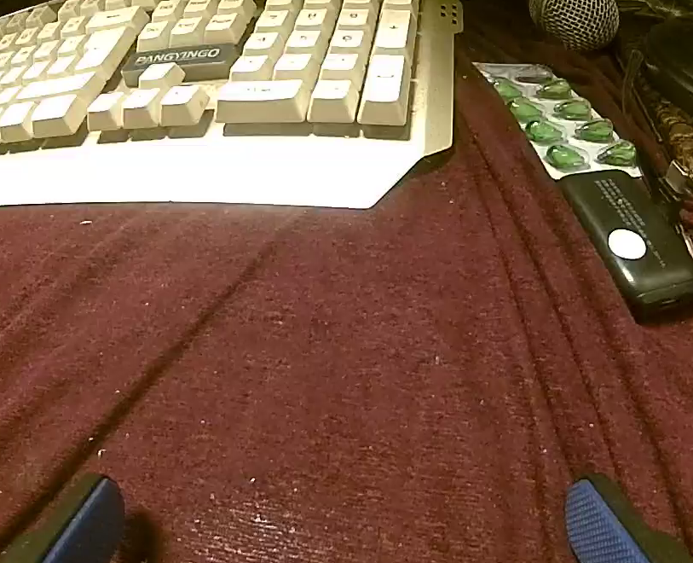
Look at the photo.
Assess if pixel (x=582, y=131) is at a larger distance from the camera than pixel (x=135, y=34).
Answer: no
Assess if pixel (x=348, y=281) is at a larger distance from the camera than pixel (x=273, y=461).
Answer: yes
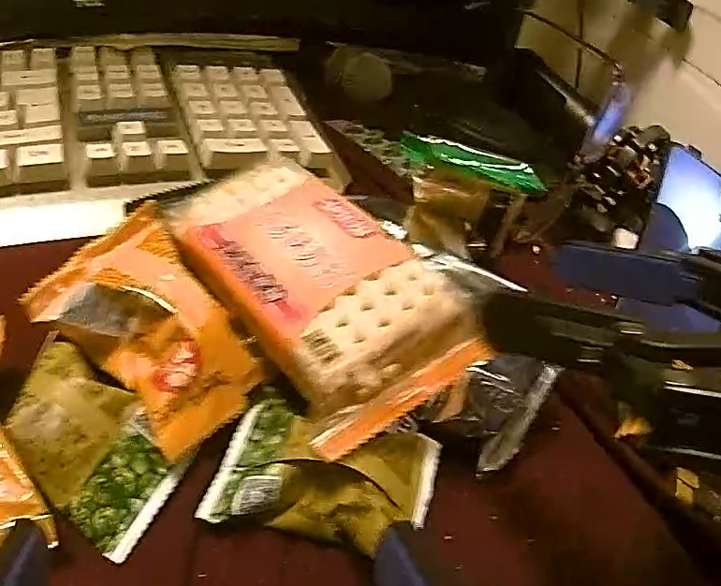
Assess if pixel (x=45, y=446) is at a larger distance from the camera than pixel (x=600, y=217).
Answer: no
Assess if pixel (x=640, y=96) is at a larger distance from the camera than pixel (x=410, y=227).
Answer: yes
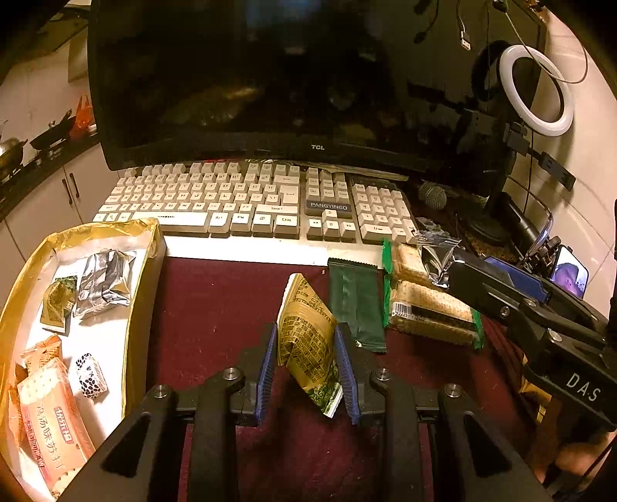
Assess if pixel (x=345, y=126) is at a larger distance from the camera than pixel (x=472, y=187).
Answer: no
Assess if pixel (x=411, y=442) is at a larger distance from the camera than pixel (x=472, y=377).
Answer: no
